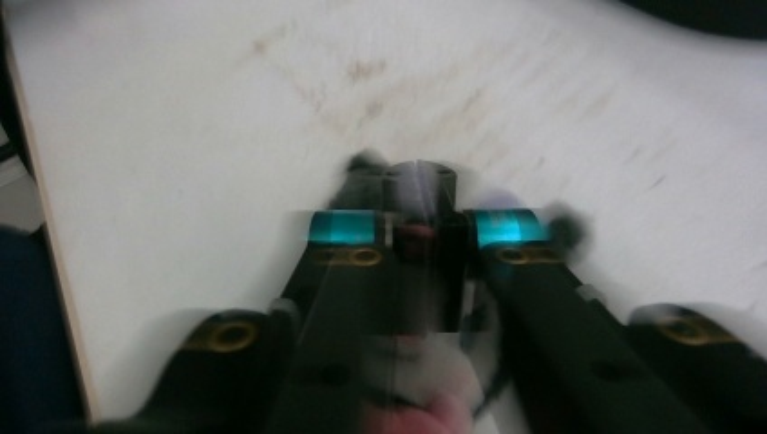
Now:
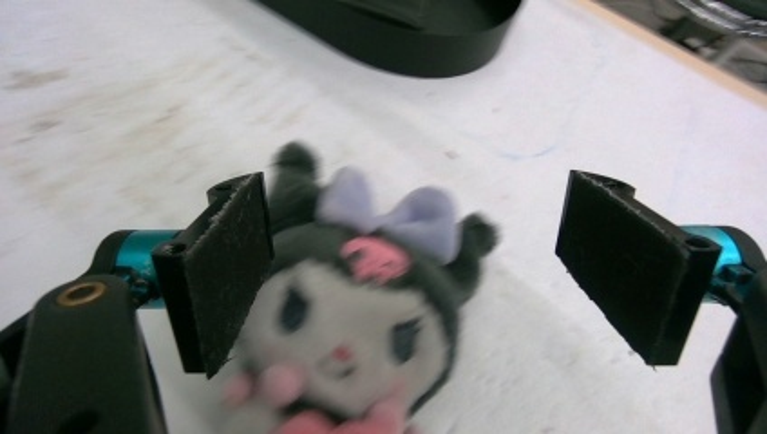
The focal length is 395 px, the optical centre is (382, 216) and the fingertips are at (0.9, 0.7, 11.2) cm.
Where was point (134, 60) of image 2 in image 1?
[442, 46]
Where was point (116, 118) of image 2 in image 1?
[429, 102]
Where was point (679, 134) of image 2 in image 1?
out of view
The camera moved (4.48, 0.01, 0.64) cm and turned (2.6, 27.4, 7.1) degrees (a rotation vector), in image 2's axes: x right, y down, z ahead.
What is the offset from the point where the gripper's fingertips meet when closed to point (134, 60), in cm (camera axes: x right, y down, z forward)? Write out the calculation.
In image 1: (442, 46)
Lens distortion: small
With the camera's turn undone = (442, 46) rotated by (-2.6, -27.4, -7.1) degrees = (227, 64)
Disparity in x = 227 - 134 = 93 px
Pixels from centre = 227 - 382 = -155 px
Depth = (focal length * move right - pixels from centre * move ahead) / disparity = (395 * 4.48 - (-155) * 0.64) / 93 = (1769.6 - (-99.2)) / 93 = 1868.8 / 93 = 20.1 cm
Right of the camera ~ -12.8 cm
Down from the camera ~ -8.0 cm
From the fingertips = (right, down, depth) - fingertips = (-12.8, -8.0, 20.1) - (0.9, 0.7, 11.2) = (-13.7, -8.7, 8.9) cm
Between the fingers? no
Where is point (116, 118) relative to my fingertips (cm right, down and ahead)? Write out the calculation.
In image 1: (429, 102)
Lens distortion: small
With the camera's turn undone = (429, 102) rotated by (-2.6, -27.4, -7.1) degrees = (220, 121)
Disparity in x = 220 - 116 = 104 px
Pixels from centre = 220 - 382 = -162 px
Depth = (focal length * move right - pixels from centre * move ahead) / disparity = (395 * 4.48 - (-162) * 0.64) / 104 = (1769.6 - (-103.68)) / 104 = 1873.28 / 104 = 18.0 cm
Right of the camera ~ -12.3 cm
Down from the camera ~ -4.5 cm
From the fingertips = (right, down, depth) - fingertips = (-12.3, -4.5, 18.0) - (0.9, 0.7, 11.2) = (-13.2, -5.2, 6.8) cm
Between the fingers? no
